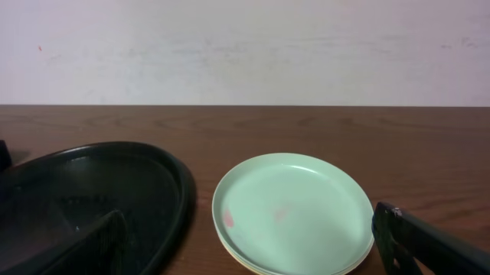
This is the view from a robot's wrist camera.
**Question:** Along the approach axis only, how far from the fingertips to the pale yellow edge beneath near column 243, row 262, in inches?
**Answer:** 3.8

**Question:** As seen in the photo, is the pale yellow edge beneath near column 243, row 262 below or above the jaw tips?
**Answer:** below

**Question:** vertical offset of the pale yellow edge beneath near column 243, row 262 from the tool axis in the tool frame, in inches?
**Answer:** down by 5.6

